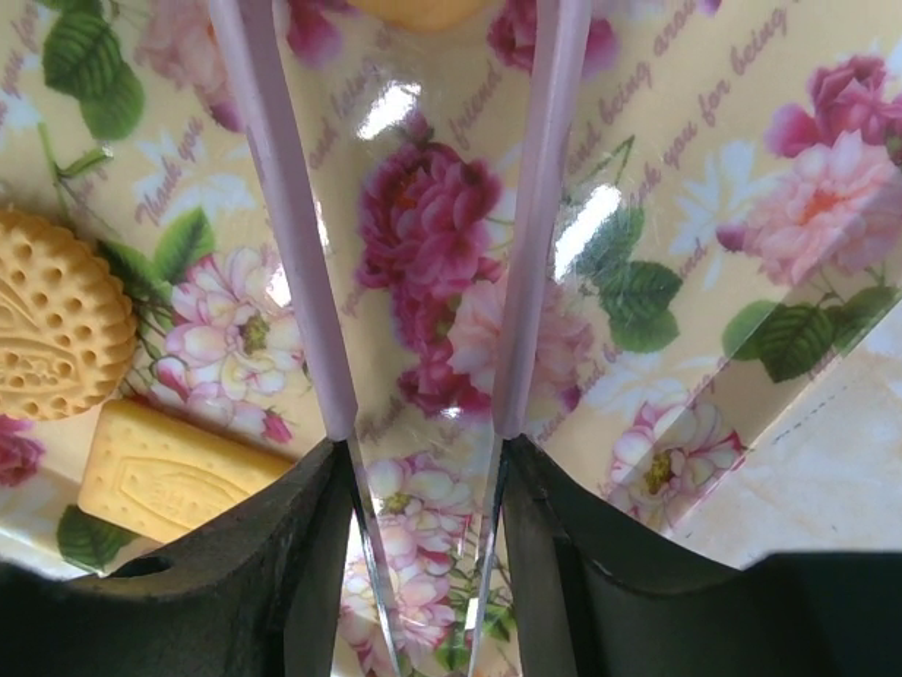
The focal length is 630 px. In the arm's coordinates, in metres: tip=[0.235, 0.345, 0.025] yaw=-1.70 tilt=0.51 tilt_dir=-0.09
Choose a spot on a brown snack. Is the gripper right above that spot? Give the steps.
Brown snack: pixel (15, 307)
Going straight down, the gripper lands at: (431, 433)
Error right in the picture ≈ -0.086 m
Error up in the picture ≈ 0.034 m
Picture right, in the arm's axes = (cos(yaw), sin(yaw)) = (cos(-1.70), sin(-1.70)) = (-0.129, -0.992)
Picture up, in the arm's axes = (-sin(yaw), cos(yaw)) = (0.992, -0.129)
Move = error right × picture right + error up × picture up = -0.086 × (-0.129, -0.992) + 0.034 × (0.992, -0.129) = (0.045, 0.081) m
Goal = tip + move = (0.235, 0.345) + (0.045, 0.081) = (0.280, 0.426) m
Length of the move = √(0.045² + 0.081²) = 0.093 m
Lined up (within 0.02 m)? 0.093 ≥ 0.02, so no
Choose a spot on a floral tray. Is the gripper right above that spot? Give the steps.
Floral tray: pixel (806, 135)
Going straight down, the gripper lands at: (431, 433)
Error right in the picture ≈ 0.075 m
Error up in the picture ≈ 0.069 m
Picture right, in the arm's axes = (cos(yaw), sin(yaw)) = (cos(-1.70), sin(-1.70)) = (-0.129, -0.992)
Picture up, in the arm's axes = (-sin(yaw), cos(yaw)) = (0.992, -0.129)
Move = error right × picture right + error up × picture up = 0.075 × (-0.129, -0.992) + 0.069 × (0.992, -0.129) = (0.059, -0.083) m
Goal = tip + move = (0.235, 0.345) + (0.059, -0.083) = (0.294, 0.262) m
Length of the move = √(0.059² + (-0.083)²) = 0.102 m
Lined up (within 0.02 m)? 0.102 ≥ 0.02, so no
